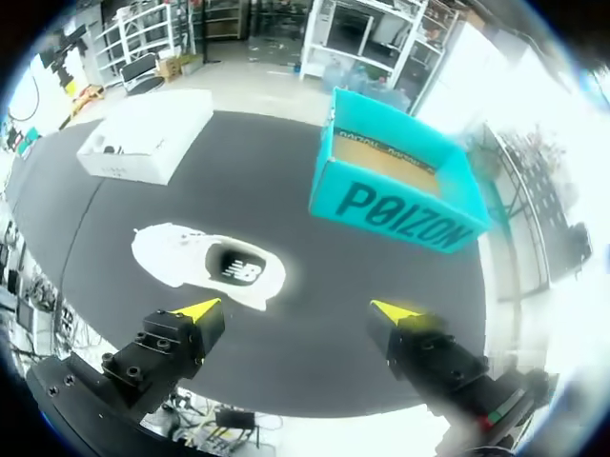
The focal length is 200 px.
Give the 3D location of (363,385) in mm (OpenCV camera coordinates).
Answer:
(122, 289, 281)

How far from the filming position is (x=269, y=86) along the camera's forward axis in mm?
2023

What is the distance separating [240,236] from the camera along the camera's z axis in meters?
0.369

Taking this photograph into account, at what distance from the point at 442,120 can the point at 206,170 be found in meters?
3.146

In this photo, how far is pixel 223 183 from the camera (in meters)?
0.412

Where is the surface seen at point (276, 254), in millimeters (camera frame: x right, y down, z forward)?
(-40, 43, 365)

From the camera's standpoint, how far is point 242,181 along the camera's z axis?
420 millimetres

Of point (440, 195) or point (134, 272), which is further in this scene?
point (440, 195)

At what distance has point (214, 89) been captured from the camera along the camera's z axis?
1886mm

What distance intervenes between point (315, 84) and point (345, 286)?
9.158 feet

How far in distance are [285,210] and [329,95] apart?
7.845ft

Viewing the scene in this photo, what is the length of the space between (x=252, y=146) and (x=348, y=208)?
0.292 metres

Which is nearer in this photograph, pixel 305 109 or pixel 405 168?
pixel 405 168

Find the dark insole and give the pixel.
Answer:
(235,271)

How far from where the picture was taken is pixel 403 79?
1837mm

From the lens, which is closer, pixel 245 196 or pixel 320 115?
pixel 245 196

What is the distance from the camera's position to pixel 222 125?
494mm

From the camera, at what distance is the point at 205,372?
256 mm
